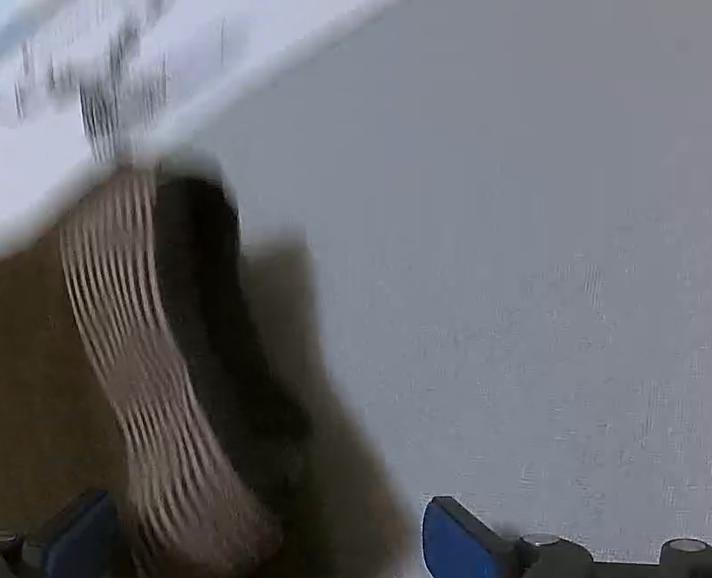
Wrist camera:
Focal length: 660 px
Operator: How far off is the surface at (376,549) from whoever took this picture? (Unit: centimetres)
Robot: 19.7 centimetres
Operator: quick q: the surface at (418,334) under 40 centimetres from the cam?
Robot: yep
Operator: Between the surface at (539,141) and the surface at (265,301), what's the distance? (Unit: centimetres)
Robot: 12.9 centimetres
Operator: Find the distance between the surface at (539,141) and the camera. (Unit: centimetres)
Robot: 26.1 centimetres
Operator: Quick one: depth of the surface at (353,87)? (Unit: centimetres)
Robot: 31.8 centimetres
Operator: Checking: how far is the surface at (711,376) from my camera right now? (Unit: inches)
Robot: 7.4 inches
